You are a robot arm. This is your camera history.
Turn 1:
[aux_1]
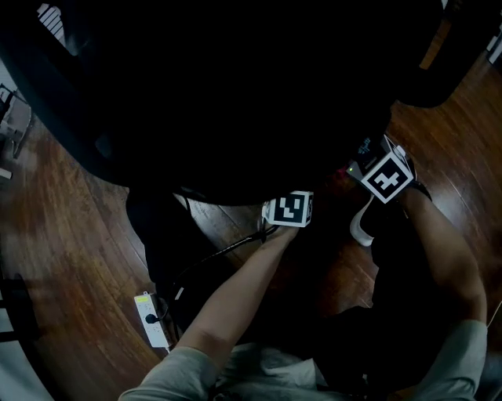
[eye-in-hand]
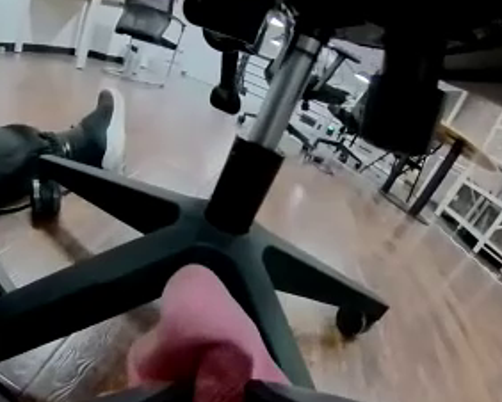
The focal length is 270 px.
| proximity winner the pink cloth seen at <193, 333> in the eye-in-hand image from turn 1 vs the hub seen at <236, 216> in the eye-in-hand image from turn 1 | The pink cloth |
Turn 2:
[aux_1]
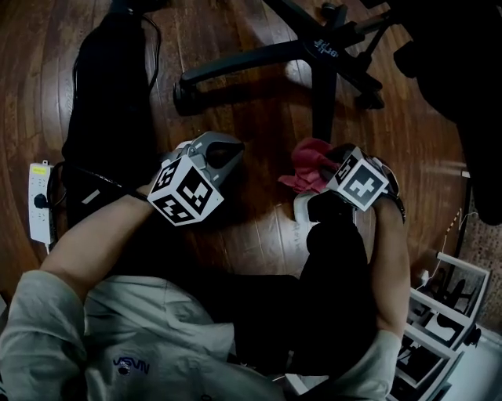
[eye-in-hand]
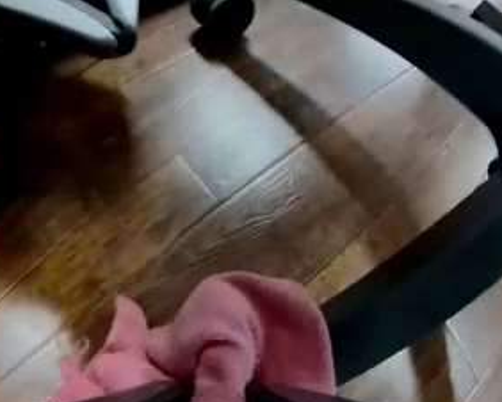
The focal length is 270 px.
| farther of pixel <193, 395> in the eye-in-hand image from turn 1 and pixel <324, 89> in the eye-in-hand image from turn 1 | Pixel <324, 89> in the eye-in-hand image from turn 1 |
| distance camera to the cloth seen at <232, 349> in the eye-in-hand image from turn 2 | 98 millimeters |
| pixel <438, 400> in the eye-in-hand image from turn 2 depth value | 201 millimeters |
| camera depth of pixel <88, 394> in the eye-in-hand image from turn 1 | 198 millimeters |
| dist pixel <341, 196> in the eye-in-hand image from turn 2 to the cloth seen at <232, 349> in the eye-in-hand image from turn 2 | 199 millimeters |
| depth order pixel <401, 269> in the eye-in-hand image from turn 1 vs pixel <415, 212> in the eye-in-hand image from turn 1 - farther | Pixel <415, 212> in the eye-in-hand image from turn 1 |
